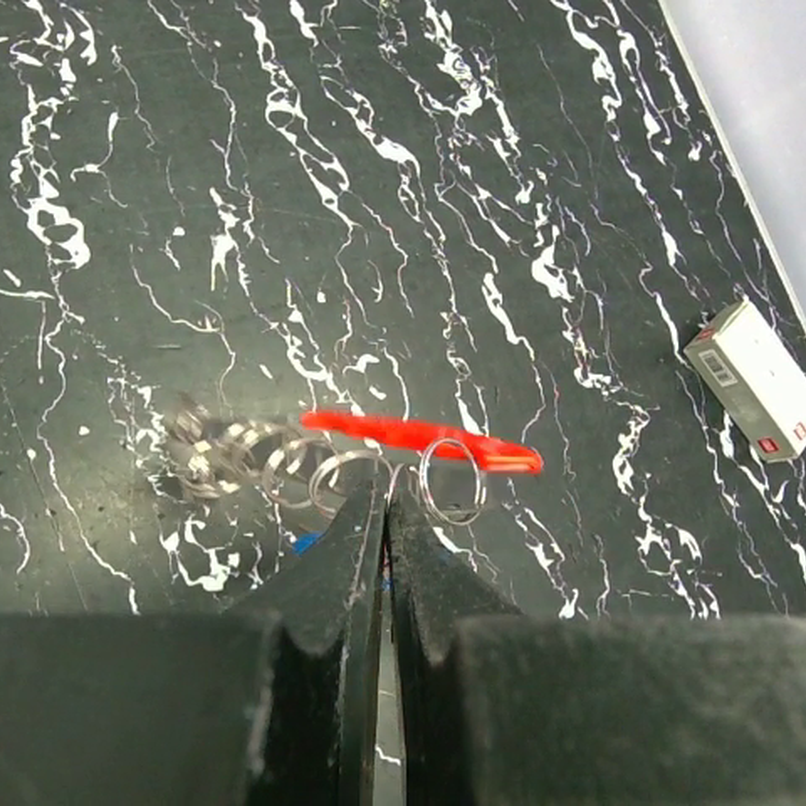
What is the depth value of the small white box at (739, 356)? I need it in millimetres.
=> About 487 millimetres from the camera.
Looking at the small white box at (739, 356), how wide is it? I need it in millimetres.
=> Roughly 63 millimetres.
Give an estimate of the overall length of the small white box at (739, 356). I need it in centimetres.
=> around 11.7 centimetres
